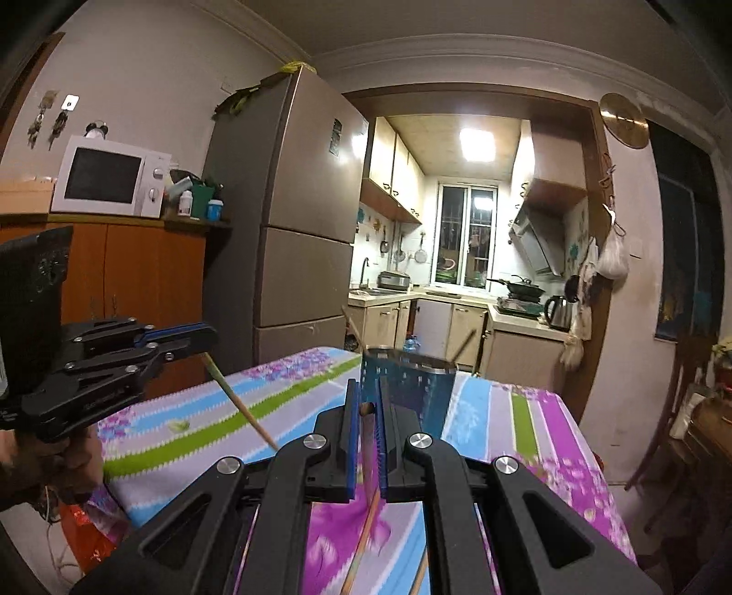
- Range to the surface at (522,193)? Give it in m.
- 1.688 meters
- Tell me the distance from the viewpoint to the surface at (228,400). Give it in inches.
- 18.7 inches
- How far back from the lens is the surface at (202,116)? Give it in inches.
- 39.4 inches
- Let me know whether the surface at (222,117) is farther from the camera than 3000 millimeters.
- No
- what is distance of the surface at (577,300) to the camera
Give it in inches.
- 46.0 inches
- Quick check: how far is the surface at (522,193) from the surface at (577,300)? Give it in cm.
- 95.9 centimeters
